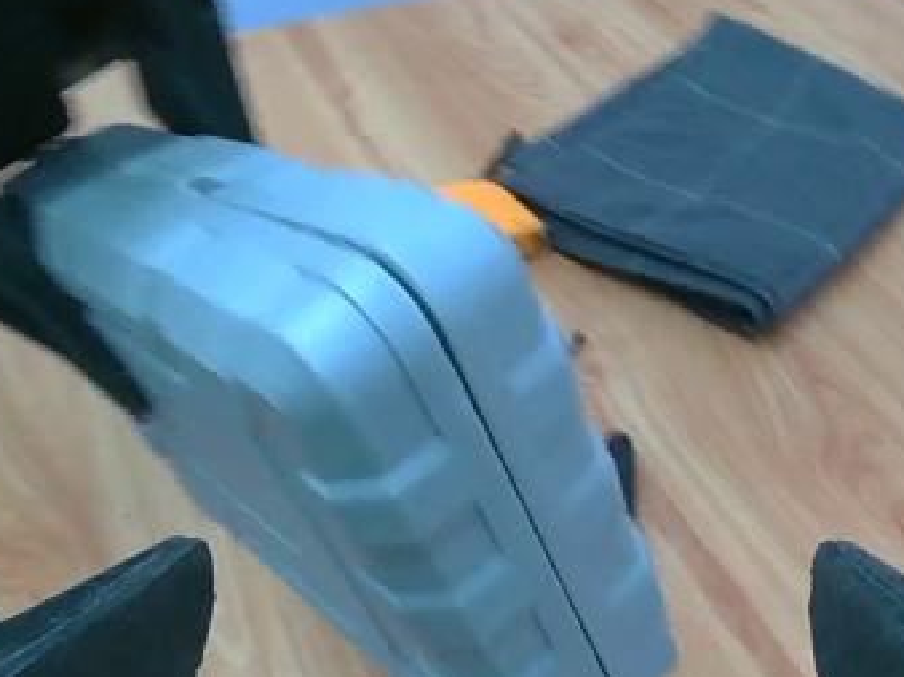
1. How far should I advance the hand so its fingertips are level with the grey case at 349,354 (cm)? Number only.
2.1
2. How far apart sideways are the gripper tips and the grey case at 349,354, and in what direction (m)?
left by 0.022
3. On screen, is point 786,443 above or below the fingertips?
above
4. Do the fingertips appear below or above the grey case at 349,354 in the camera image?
below
